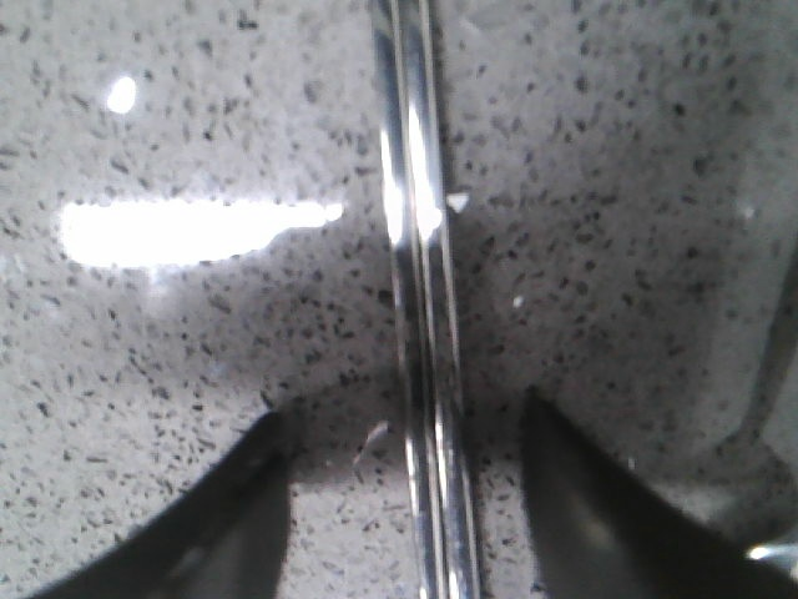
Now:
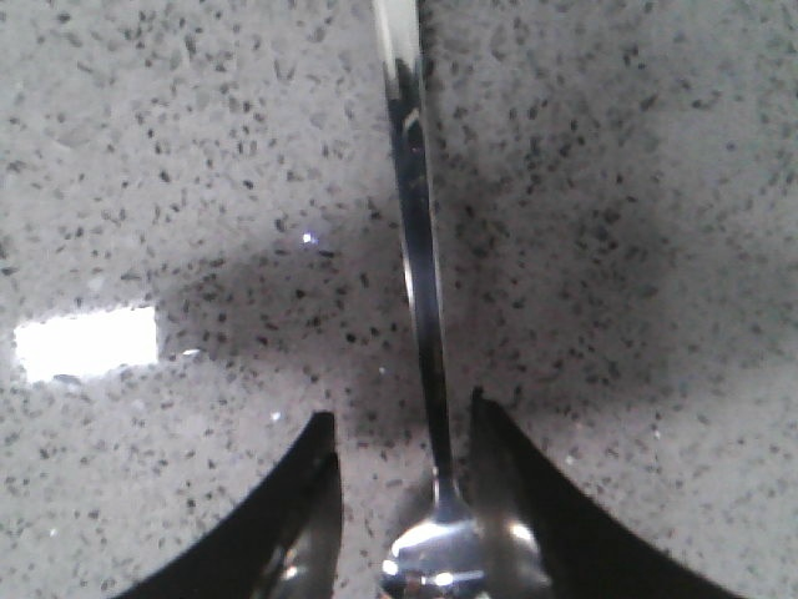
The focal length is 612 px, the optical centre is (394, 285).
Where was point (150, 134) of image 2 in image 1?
[584, 26]
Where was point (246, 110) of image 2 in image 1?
[712, 13]
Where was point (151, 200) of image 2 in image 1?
[557, 111]
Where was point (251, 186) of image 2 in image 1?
[683, 112]
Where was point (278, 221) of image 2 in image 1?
[700, 161]
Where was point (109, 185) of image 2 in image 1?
[514, 84]
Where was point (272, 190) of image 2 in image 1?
[707, 121]
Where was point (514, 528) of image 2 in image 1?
on the gripper
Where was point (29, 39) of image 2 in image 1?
out of view
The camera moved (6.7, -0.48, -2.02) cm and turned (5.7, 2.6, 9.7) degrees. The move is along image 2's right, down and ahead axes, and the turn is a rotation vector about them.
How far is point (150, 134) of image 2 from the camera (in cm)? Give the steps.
In image 1: (584, 26)
Lens distortion: small
Without the rotation = (584, 26) rotated by (-5.7, -2.6, -9.7) degrees = (509, 73)
Parallax in x = 509 - 150 = 359 px
Pixels from centre = 509 - 394 = 115 px
Depth = (focal length * move right - pixels from centre * move ahead) / parallax = (612 * 6.7 - 115 * (-2.02)) / 359 = (4100.4 - (-232.3)) / 359 = 4332.7 / 359 = 12.1 cm
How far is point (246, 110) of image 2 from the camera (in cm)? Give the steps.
In image 1: (712, 13)
Lens distortion: small
Without the rotation = (712, 13) rotated by (-5.7, -2.6, -9.7) degrees = (624, 44)
Parallax in x = 624 - 246 = 378 px
Pixels from centre = 624 - 394 = 230 px
Depth = (focal length * move right - pixels from centre * move ahead) / parallax = (612 * 6.7 - 230 * (-2.02)) / 378 = (4100.4 - (-464.6)) / 378 = 4565 / 378 = 12.1 cm
